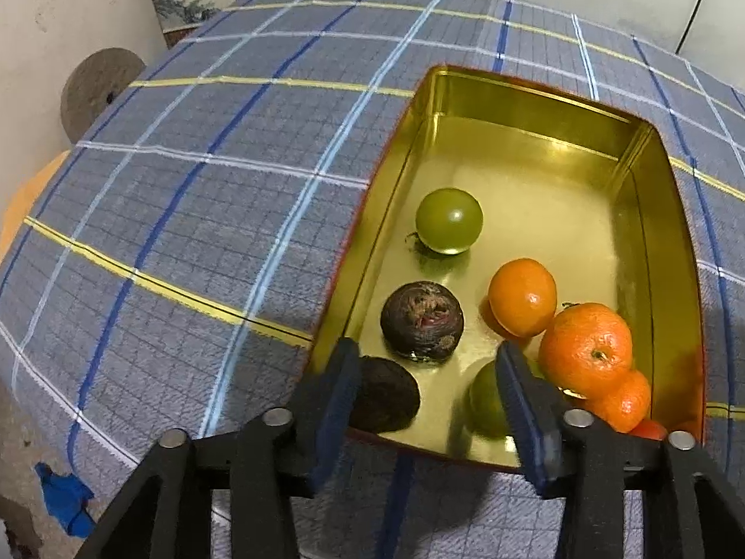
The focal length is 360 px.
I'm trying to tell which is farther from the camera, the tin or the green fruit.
The tin is the more distant one.

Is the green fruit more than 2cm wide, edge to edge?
yes

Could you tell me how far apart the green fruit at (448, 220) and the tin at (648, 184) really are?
Best guess: 15.9cm.

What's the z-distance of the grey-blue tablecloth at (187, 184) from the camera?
It's about 23.1cm away.

